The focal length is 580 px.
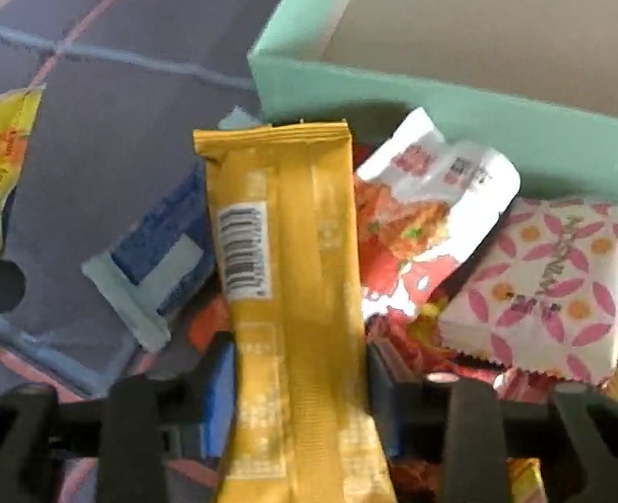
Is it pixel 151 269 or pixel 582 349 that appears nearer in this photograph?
pixel 582 349

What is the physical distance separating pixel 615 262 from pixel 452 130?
7.8cm

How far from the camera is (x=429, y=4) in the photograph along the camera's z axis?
0.30 meters

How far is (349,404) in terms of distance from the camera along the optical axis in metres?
0.14

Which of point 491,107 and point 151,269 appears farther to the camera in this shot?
point 151,269

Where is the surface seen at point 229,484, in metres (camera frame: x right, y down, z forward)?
(-0.019, 0.056, 0.132)

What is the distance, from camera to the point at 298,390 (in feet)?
0.46

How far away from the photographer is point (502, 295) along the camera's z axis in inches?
7.34

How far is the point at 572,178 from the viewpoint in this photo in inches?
8.27

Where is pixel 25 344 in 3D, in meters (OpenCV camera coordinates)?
(-0.121, 0.041, 0.227)

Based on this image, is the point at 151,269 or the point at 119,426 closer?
the point at 119,426

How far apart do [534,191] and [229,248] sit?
0.440 feet

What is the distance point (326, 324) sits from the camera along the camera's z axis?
0.478 ft

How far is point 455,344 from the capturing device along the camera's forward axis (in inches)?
7.40

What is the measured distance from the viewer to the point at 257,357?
0.14 meters

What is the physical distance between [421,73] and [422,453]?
0.714 ft

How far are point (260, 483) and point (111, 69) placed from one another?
260mm
